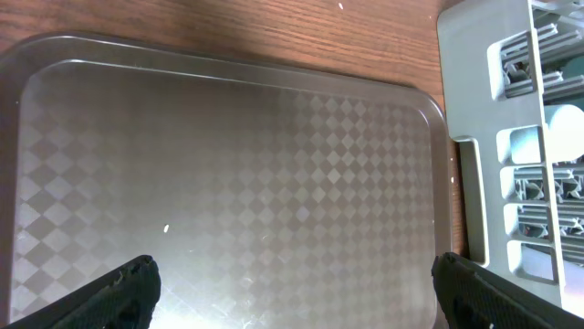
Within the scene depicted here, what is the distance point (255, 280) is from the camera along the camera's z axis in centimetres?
25.6

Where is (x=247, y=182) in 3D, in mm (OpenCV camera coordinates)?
(-41, 15, 260)

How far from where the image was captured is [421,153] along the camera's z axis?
13.81 inches

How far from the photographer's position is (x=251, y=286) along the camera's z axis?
25.5cm

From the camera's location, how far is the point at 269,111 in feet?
0.896

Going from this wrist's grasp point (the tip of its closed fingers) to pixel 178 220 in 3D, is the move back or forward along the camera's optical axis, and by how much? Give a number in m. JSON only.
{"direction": "forward", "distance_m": 0.138}

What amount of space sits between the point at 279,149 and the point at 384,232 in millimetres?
148

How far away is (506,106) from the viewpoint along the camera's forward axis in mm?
311

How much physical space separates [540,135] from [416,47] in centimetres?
16.5

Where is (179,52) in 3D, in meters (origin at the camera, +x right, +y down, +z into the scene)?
(-0.093, -0.091, 0.239)

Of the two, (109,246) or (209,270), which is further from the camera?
(209,270)

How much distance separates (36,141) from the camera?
0.655ft

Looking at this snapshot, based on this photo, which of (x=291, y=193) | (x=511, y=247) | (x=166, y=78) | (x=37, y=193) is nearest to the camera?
(x=37, y=193)

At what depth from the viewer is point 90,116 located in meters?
0.214

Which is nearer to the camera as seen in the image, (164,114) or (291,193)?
(164,114)

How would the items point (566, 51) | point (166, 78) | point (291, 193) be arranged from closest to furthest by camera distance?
point (166, 78)
point (291, 193)
point (566, 51)

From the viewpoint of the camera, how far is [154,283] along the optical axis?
9.6 cm

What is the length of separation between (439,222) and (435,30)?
0.793 feet

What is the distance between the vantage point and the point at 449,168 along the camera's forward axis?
1.181ft

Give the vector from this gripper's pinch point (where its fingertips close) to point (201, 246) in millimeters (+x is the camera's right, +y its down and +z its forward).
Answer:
(-75, 32, 144)

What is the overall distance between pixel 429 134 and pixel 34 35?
0.380 metres

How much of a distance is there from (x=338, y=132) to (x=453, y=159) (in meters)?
0.168

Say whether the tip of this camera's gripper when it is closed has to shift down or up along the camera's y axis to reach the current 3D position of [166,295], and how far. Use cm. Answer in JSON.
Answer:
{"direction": "down", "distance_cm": 6.7}

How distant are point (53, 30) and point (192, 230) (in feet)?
0.578

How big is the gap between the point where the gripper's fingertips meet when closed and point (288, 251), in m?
0.182

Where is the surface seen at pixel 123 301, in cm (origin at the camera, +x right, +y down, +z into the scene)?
(-4.5, 3.6, 7.7)

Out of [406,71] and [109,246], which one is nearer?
[109,246]
